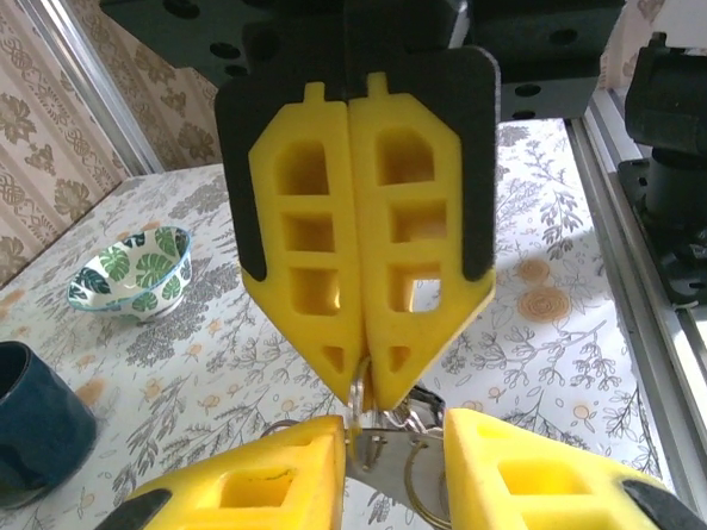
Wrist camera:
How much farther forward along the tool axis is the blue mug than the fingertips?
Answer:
16.7 centimetres
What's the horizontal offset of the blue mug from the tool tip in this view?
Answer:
23.4 centimetres left
